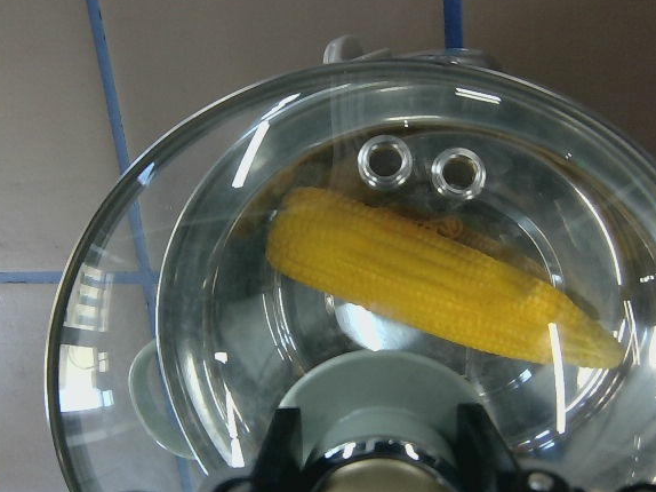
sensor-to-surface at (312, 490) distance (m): 0.131
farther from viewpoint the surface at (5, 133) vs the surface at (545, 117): surface at (5, 133)
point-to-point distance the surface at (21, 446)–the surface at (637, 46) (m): 0.596
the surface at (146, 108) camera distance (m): 0.373
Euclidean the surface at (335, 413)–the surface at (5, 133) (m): 0.393
